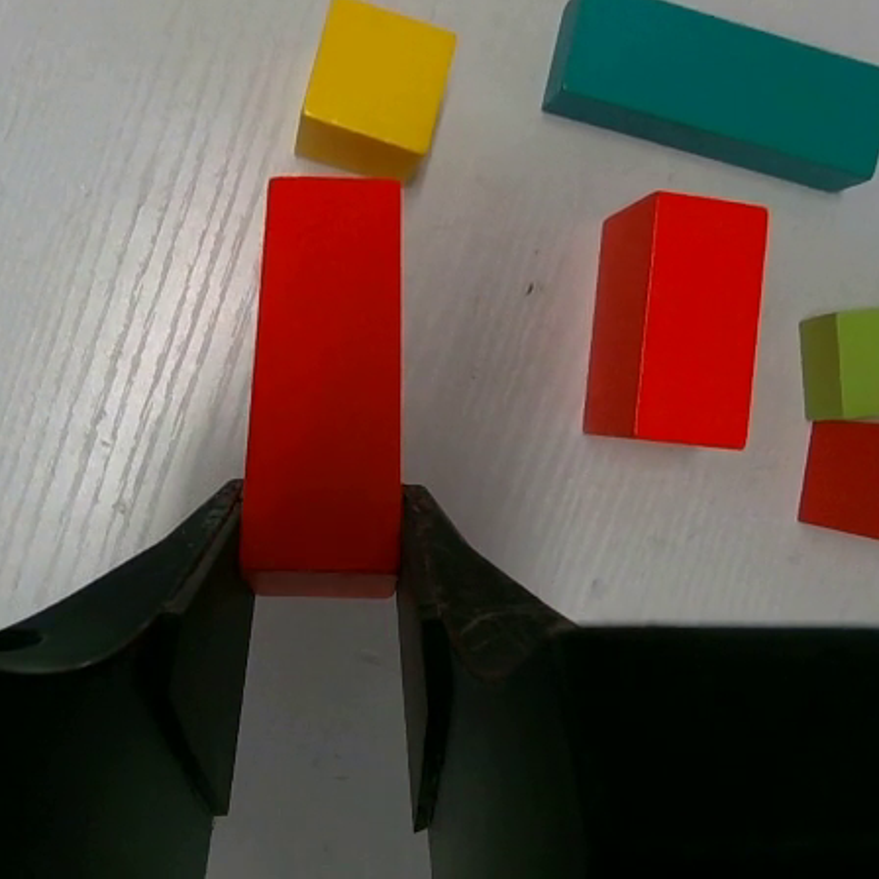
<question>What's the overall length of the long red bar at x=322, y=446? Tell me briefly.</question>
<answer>7.3 cm, roughly.</answer>
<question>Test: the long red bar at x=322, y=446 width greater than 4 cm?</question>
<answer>no</answer>
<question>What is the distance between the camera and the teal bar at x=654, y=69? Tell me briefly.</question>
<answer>16.4 cm or so.</answer>
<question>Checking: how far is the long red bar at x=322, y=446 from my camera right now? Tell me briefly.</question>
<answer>Looks like 13.0 cm.</answer>
